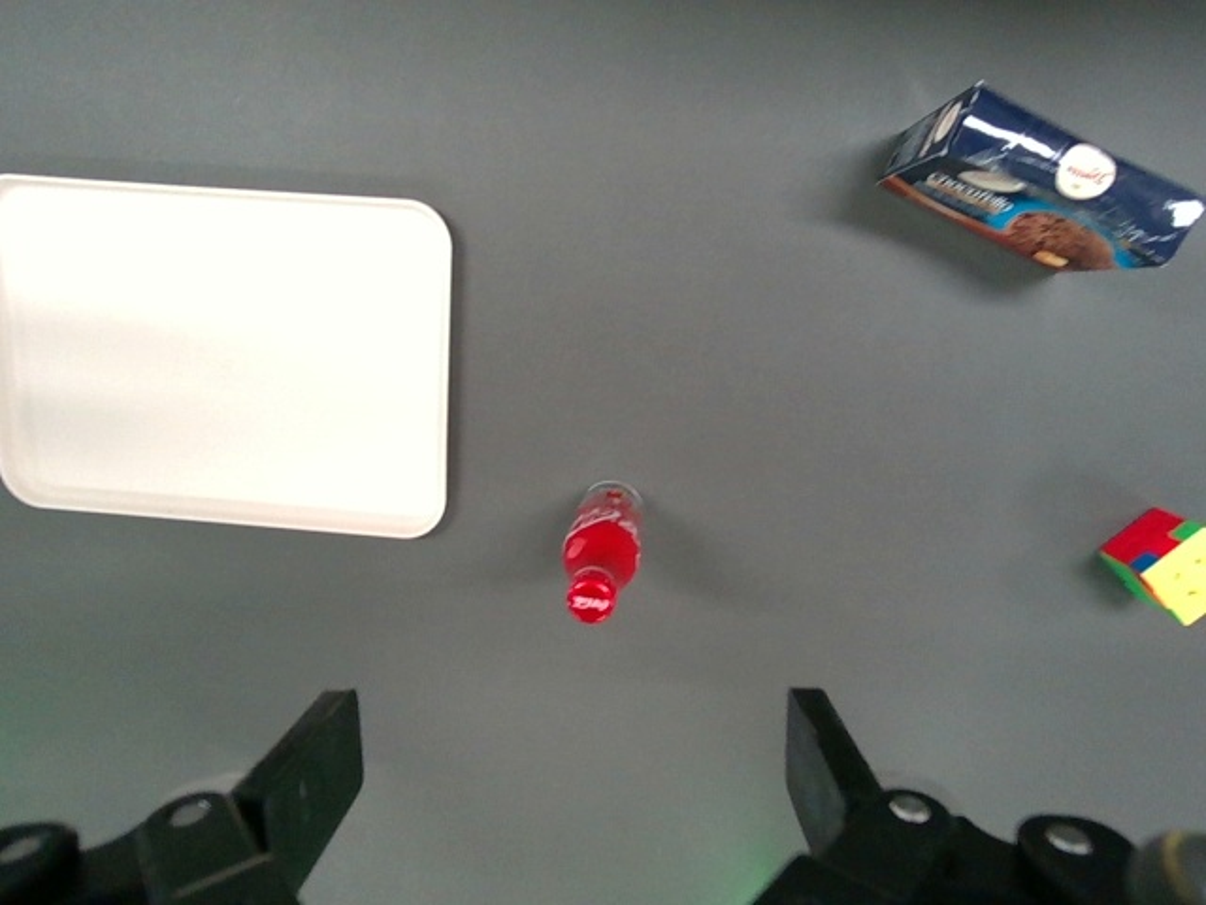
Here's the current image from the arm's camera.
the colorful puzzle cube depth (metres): 0.539
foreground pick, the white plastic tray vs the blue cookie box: blue cookie box
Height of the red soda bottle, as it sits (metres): 0.187
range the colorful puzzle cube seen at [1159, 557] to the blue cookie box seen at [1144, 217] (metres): 0.265
